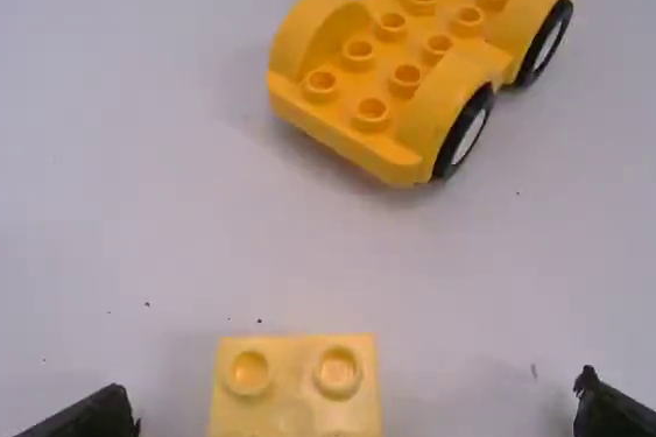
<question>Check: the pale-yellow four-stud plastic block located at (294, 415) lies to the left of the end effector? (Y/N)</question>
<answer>Y</answer>
